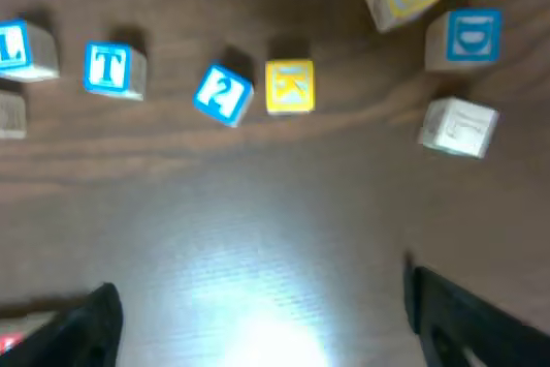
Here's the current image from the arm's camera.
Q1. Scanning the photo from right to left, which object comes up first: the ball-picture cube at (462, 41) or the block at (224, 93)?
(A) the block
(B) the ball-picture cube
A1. B

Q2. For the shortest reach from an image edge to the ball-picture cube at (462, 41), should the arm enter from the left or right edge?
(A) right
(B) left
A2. A

